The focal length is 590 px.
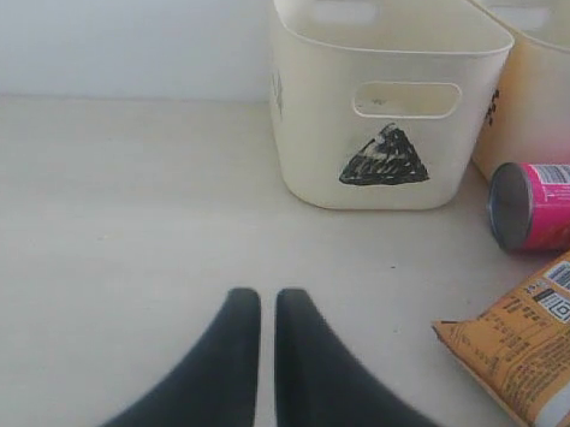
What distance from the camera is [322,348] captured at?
0.296ft

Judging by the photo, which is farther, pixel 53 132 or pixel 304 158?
pixel 53 132

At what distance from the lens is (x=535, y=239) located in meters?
0.44

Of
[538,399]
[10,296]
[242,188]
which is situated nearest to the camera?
[538,399]

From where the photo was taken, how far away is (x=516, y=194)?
453mm

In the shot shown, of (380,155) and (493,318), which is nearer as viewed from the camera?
(493,318)

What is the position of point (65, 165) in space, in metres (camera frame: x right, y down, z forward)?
(-0.199, -0.044, 0.534)

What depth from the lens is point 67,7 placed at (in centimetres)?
59.8

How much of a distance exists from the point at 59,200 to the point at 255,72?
27.5 centimetres

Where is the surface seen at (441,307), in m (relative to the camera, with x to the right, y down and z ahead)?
(0.107, 0.064, 0.409)

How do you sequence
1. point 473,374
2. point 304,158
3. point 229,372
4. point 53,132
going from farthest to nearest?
point 53,132 → point 304,158 → point 473,374 → point 229,372

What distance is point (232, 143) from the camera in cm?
59.3

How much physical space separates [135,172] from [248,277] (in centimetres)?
17.6

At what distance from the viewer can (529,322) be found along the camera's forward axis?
12.36 inches

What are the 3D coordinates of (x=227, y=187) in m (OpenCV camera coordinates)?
(-0.051, -0.023, 0.522)

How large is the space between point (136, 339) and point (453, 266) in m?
0.24

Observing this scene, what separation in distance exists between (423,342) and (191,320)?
148 mm

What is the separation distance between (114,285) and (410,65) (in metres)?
0.26

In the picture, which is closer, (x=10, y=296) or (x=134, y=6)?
(x=10, y=296)

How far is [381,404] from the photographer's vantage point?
0.07 metres

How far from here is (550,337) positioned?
300mm

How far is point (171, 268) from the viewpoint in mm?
423

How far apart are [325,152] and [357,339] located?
15.6cm
